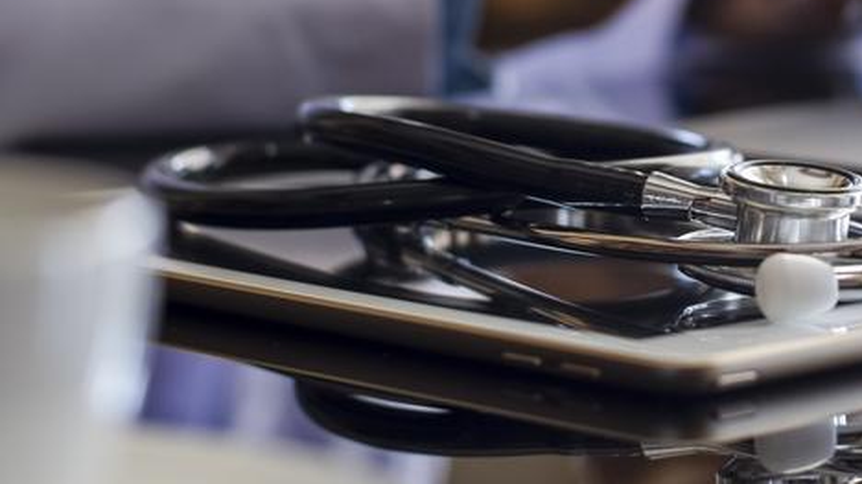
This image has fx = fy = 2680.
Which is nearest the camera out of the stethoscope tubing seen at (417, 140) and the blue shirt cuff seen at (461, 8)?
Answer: the stethoscope tubing
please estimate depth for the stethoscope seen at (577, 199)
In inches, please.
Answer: 20.9 inches
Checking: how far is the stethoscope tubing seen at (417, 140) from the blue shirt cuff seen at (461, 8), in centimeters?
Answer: 30.7 centimeters
